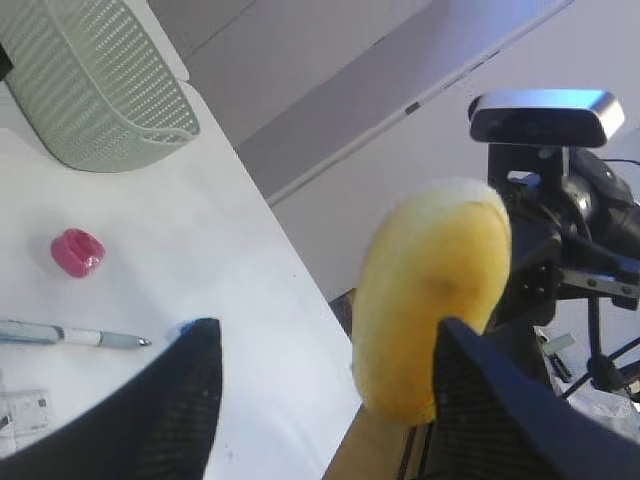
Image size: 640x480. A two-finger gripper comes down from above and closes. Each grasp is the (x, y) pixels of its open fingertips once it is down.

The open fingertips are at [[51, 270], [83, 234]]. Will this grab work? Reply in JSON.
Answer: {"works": true}

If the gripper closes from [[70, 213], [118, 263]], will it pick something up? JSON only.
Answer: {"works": false, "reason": "misses"}

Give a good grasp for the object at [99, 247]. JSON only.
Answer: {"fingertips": [[46, 228], [99, 281]]}

